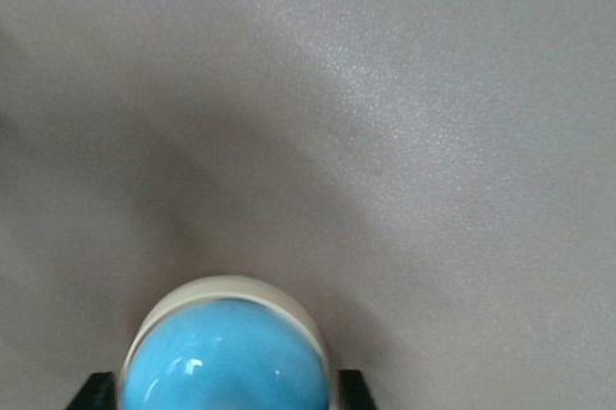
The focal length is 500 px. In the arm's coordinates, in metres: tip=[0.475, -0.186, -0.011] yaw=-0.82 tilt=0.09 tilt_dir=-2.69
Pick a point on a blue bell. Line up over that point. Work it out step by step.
Blue bell: pixel (228, 400)
Where the gripper would land: (226, 388)
Offset right in the image: about 0.005 m
Offset up in the image: about 0.023 m (measured parallel to the ground, though from here the point appears below the landing spot)
Image right, in the arm's axes = (cos(yaw), sin(yaw)) = (cos(-0.82), sin(-0.82)) = (0.682, -0.731)
Image up, in the arm's axes = (-sin(yaw), cos(yaw)) = (0.731, 0.682)
Move = offset right * image right + offset up * image up = 0.005 * (0.682, -0.731) + 0.023 * (0.731, 0.682) = (0.020, 0.012) m
New position = tip + move = (0.475, -0.186) + (0.020, 0.012) = (0.495, -0.174) m
Length of the move = sqrt(0.020^2 + 0.012^2) = 0.023 m
Lined up already (within 0.02 m)? 0.023 >= 0.02, so no
